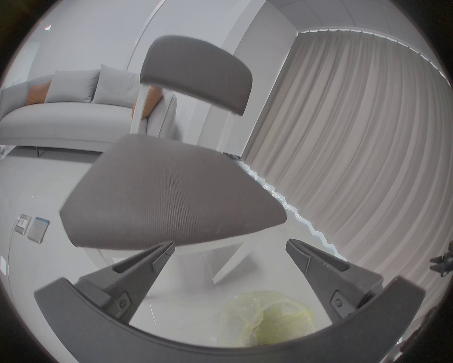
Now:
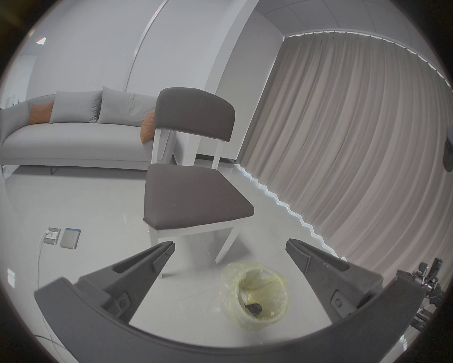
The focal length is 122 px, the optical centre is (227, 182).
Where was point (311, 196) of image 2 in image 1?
[324, 200]
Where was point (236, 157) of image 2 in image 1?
[240, 154]
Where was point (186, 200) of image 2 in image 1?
[165, 186]
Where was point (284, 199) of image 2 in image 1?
[293, 202]
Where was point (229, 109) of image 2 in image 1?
[245, 72]
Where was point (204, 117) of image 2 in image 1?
[212, 76]
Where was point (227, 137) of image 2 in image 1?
[241, 108]
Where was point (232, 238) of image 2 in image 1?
[245, 252]
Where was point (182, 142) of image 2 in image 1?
[182, 128]
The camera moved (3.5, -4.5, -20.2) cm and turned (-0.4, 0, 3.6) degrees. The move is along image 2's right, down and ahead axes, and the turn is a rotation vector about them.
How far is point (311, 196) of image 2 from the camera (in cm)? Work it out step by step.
Match in image 1: (324, 200)
Lens distortion: too large to triangulate
Estimated depth ≈ 129.7 cm
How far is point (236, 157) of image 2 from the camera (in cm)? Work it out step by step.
Match in image 1: (240, 154)
Lens distortion: small
Corrected for the turn = (240, 154) rotated by (0.4, 0, -3.6) degrees = (238, 152)
Shift in y = 152 − 157 = -5 px, too small to triangulate
Estimated depth ≈ 240.5 cm
